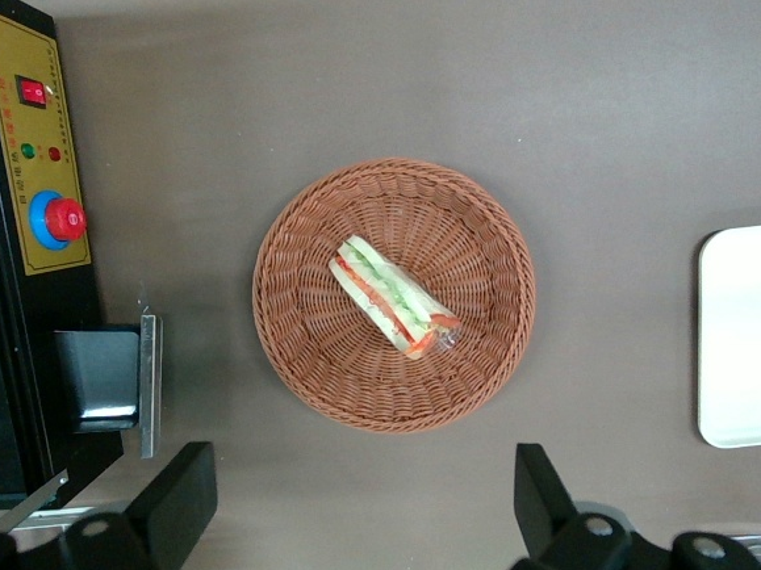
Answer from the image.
tool tip to the whole basket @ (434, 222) along axis:
40 cm
offset from gripper axis to the whole basket:
right: 4 cm; up: 6 cm
